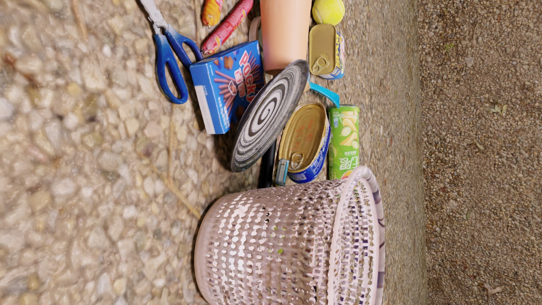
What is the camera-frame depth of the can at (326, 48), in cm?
81.2
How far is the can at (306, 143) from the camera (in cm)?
68.3
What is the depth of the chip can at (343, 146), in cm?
88.2
